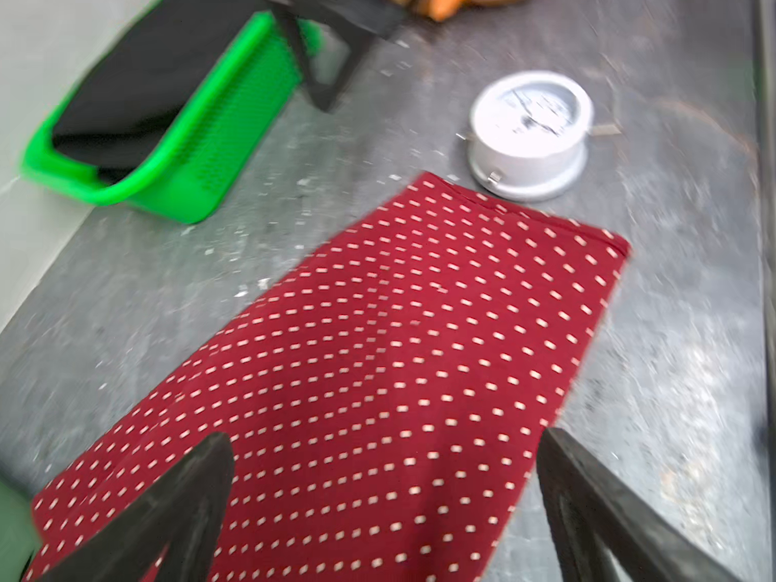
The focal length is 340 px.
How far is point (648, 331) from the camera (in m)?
0.213
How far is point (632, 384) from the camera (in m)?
0.203
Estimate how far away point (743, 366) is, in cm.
19.2
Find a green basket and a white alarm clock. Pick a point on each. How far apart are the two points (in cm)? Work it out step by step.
Green basket: pixel (179, 183), depth ≈ 33.5 cm
White alarm clock: pixel (533, 111), depth ≈ 27.0 cm
Offset across the image ≈ 32.0 cm
Depth offset = 33.5 − 27.0 = 6.5 cm
Distance = √(offset across the image² + depth offset²) = √(32.0² + 6.5²) = 32.7 cm
